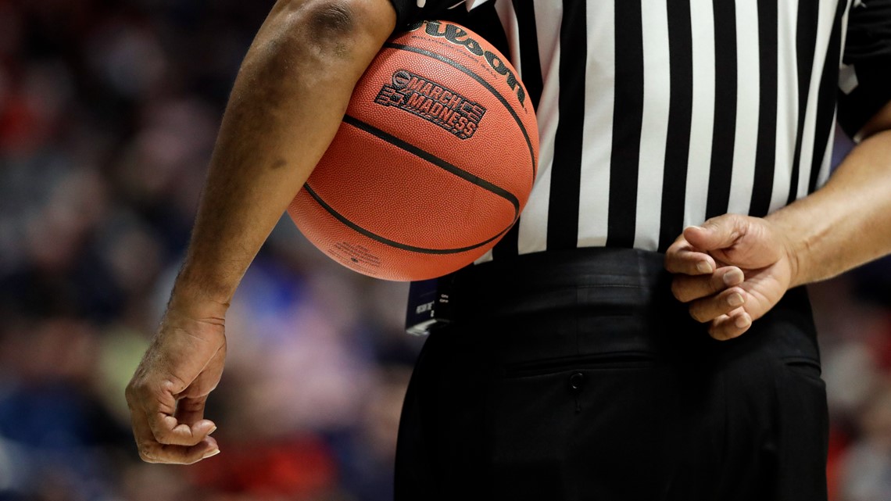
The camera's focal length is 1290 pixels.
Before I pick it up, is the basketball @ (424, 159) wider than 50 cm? No
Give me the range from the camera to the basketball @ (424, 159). The camera is 116.9 cm from the basketball @ (424, 159).
